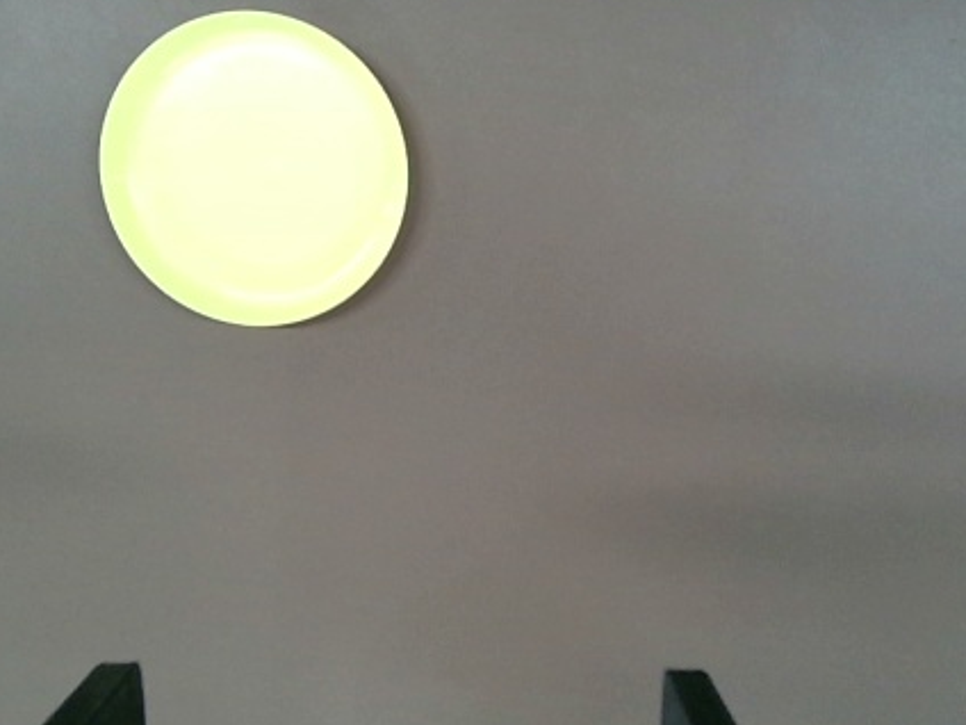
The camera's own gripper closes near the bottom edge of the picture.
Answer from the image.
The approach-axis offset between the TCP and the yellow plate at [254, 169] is 40 centimeters.
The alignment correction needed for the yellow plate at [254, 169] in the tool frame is 12 centimeters left and 14 centimeters up.
